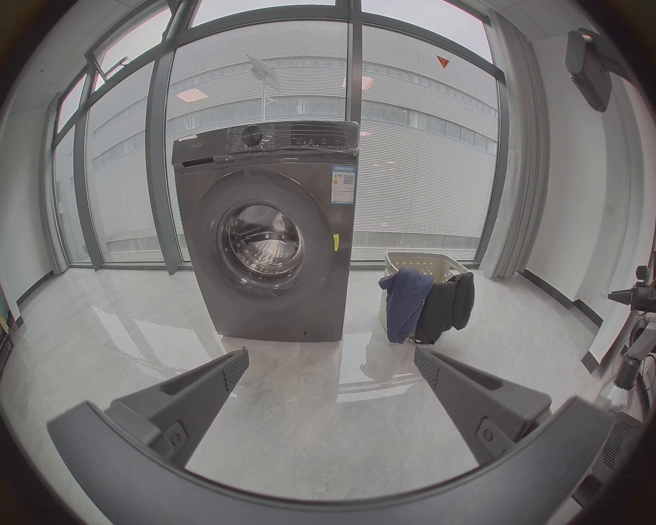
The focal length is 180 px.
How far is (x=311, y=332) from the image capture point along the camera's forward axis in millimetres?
729

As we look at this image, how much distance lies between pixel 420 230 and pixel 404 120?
2.920ft

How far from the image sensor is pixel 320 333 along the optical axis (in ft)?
2.408

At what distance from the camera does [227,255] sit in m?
0.572

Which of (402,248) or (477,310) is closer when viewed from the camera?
(477,310)

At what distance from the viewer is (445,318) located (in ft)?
2.209

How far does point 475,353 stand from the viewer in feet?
2.138

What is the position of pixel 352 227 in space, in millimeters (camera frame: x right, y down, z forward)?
(77, -108, 541)

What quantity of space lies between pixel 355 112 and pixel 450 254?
1485mm

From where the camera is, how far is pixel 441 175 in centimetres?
121.8

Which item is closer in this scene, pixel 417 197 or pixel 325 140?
pixel 325 140

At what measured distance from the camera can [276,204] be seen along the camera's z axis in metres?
0.480

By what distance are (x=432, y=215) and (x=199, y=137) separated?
5.275ft

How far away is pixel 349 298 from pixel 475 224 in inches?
58.48

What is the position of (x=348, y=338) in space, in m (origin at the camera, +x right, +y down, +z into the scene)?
(0.096, 0.359, 0.799)

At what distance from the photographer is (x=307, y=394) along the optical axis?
0.545 metres

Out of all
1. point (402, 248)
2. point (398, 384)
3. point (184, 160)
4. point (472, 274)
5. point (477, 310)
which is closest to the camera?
point (184, 160)

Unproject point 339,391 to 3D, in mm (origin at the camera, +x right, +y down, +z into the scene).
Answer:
(41, 469, 561)

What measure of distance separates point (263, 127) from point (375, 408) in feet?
3.092

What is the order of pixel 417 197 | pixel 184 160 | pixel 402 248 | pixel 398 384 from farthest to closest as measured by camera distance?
pixel 402 248 → pixel 417 197 → pixel 398 384 → pixel 184 160

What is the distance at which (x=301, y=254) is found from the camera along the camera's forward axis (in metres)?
0.560

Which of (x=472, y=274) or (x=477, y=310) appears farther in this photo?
(x=477, y=310)

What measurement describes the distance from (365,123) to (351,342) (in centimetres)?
137.1
